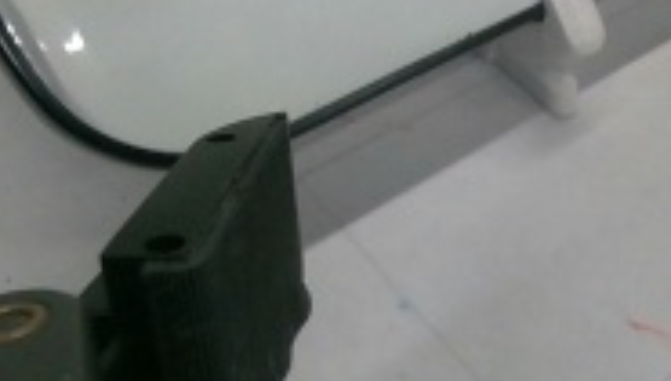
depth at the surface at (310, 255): 7 in
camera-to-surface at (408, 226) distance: 7 in
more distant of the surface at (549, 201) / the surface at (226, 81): The surface at (549, 201)
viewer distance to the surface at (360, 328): 7 in
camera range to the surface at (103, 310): 3 in
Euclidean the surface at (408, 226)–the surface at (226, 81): 2 in
